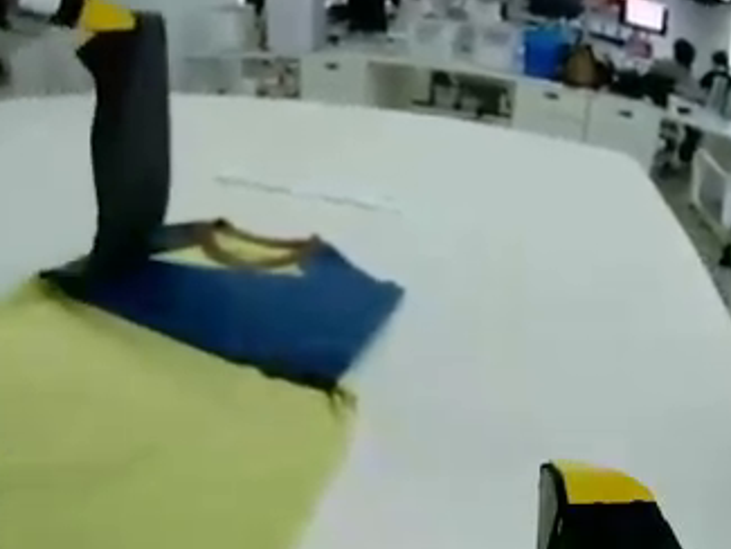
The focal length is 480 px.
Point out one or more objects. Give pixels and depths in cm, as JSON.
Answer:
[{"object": "yellow template", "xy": [91, 475], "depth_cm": 24.2}, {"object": "blue garment", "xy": [237, 302], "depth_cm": 41.2}, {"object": "white table", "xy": [540, 284], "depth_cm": 48.6}]

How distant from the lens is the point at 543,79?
2.14 m

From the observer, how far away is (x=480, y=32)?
2248 millimetres

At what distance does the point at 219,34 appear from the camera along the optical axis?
256.0 cm

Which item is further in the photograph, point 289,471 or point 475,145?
point 475,145

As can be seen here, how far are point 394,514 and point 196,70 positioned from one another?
3291 millimetres

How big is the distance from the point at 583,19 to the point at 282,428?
20.558 ft

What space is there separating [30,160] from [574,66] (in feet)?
7.78

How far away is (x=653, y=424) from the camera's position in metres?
0.32

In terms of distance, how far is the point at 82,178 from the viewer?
27.12 inches

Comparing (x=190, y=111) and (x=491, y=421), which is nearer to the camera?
(x=491, y=421)

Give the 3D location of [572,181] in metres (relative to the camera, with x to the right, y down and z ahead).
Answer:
(0.378, -0.160, 0.790)

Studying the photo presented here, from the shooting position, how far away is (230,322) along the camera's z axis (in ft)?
1.27

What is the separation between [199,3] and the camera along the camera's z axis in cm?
280.2

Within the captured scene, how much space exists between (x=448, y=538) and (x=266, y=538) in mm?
103

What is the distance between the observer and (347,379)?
1.150ft

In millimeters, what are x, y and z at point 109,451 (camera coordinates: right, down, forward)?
(-160, 118, 261)

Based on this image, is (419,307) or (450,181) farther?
(450,181)
